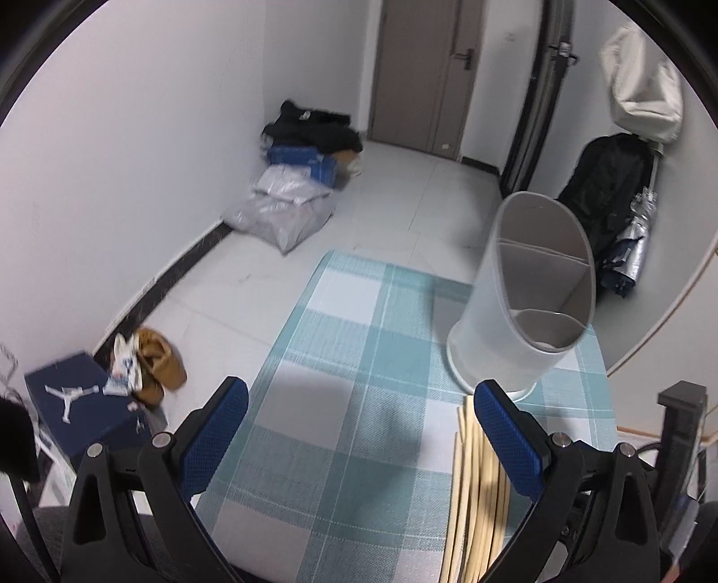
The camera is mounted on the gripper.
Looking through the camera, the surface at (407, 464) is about 0.206 m away.
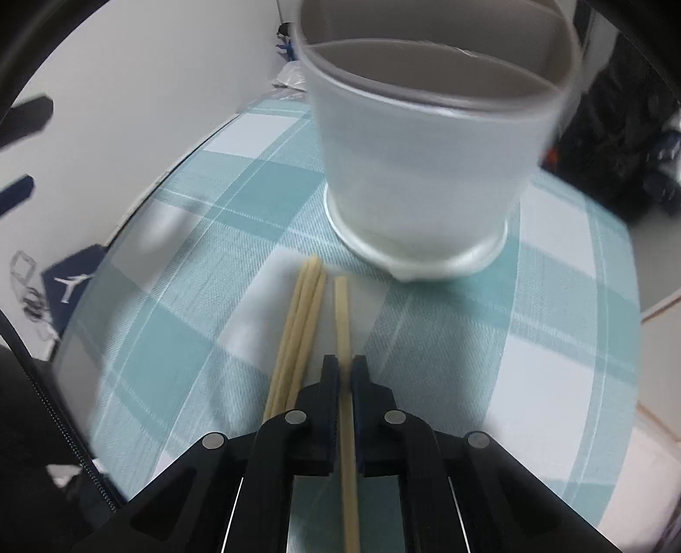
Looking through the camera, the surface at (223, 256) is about 0.163 m away.
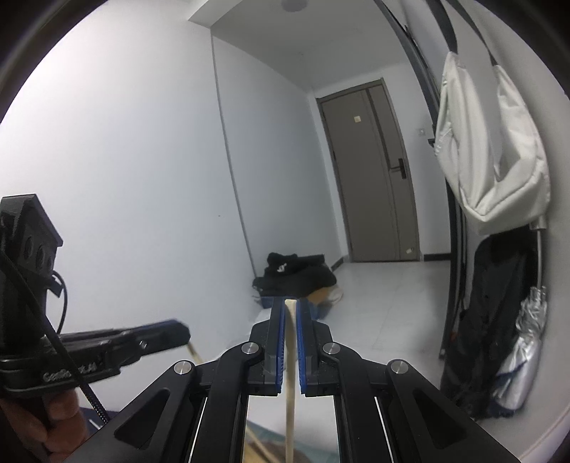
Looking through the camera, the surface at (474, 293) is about 0.263 m away.
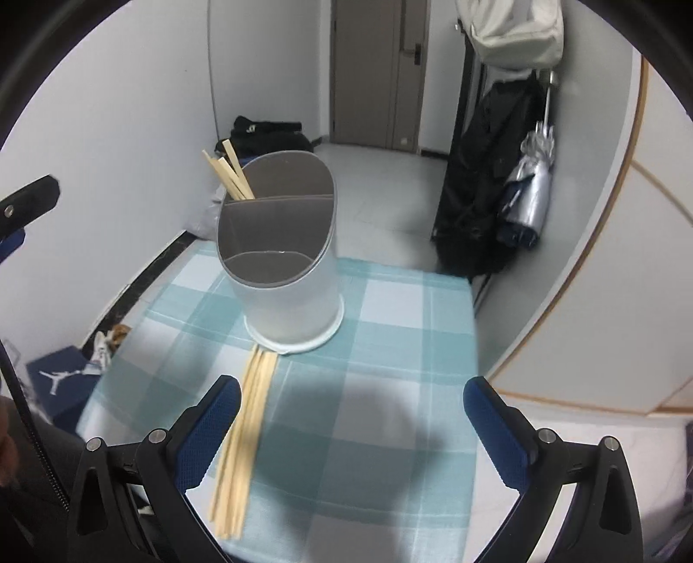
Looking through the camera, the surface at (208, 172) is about 1.092 m away.
